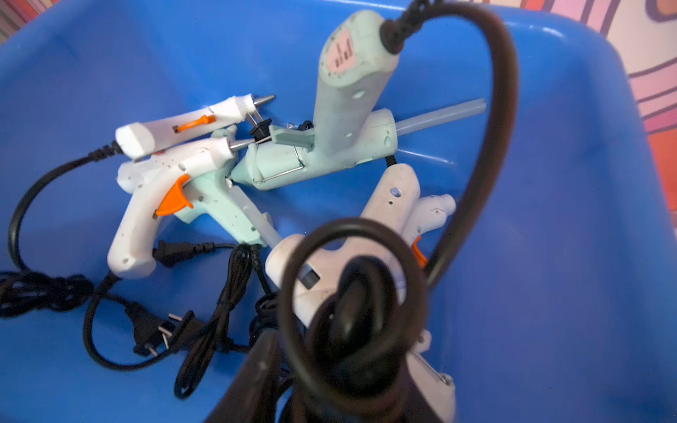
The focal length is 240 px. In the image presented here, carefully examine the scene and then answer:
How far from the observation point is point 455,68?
196mm

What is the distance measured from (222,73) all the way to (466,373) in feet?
1.130

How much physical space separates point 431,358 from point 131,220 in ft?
0.850

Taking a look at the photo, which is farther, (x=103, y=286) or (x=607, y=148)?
(x=103, y=286)

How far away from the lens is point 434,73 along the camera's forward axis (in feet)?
0.668

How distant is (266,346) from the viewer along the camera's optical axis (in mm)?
74

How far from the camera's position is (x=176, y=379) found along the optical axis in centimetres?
15.9

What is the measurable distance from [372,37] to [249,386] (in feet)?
0.442

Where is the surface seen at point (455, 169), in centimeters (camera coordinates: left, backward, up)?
(-13.6, -25.1, 4.1)

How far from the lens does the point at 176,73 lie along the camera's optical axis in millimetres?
278

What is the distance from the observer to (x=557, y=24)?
0.510 feet

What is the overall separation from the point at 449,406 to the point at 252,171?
21.0 cm

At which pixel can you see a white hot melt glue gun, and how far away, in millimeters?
(391, 198), 193 millimeters

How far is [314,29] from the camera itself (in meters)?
0.207

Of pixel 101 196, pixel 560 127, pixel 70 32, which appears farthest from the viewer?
pixel 101 196

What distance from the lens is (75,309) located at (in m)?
0.193

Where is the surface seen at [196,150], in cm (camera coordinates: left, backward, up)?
(12.0, -21.8, 5.2)

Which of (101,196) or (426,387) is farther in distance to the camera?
(101,196)

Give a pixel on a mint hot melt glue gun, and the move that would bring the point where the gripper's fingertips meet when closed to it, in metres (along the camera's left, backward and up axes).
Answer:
[329,153], offset (-0.002, -0.105, 0.096)
